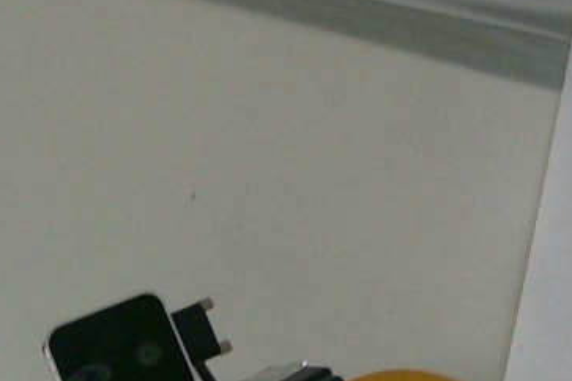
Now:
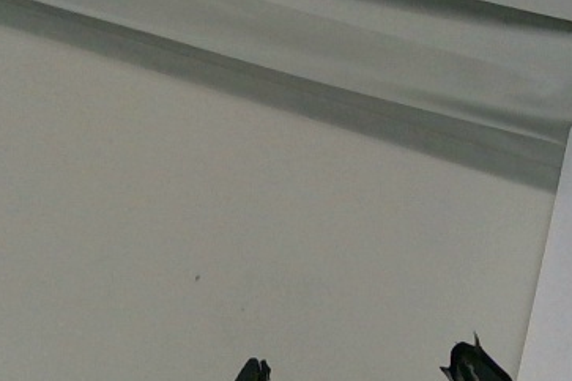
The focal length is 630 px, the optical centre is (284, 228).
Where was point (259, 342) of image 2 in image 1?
[260, 258]
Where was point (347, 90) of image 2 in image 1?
out of view
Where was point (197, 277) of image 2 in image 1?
[195, 196]
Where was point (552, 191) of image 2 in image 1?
[557, 89]
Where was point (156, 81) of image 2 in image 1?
out of view
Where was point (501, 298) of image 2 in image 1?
[507, 202]
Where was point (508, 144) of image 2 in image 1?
[511, 41]
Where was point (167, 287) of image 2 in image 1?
[166, 207]
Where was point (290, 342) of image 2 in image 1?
[294, 256]
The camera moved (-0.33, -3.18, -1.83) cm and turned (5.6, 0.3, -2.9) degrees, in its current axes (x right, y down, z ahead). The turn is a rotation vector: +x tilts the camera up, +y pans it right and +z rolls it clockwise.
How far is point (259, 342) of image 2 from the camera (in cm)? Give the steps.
Match in image 1: (260, 258)
Lens distortion: small
Corrected for the turn = (260, 258) rotated by (-5.6, -0.3, 2.9) degrees = (253, 319)
Disparity in y = 319 - 342 = -23 px
Pixels from centre = 319 - 228 = 91 px
Depth = (focal length * move down - pixels from centre * move ahead) / disparity = (630 * (-3.18) - 91 * (-1.83)) / (-23) = (-2003.4 - (-166.53)) / (-23) = -1836.87 / (-23) = 79.9 cm
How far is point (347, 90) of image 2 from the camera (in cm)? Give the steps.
Match in image 1: out of view, so can't triangulate
Estimated depth ≈ 84.7 cm
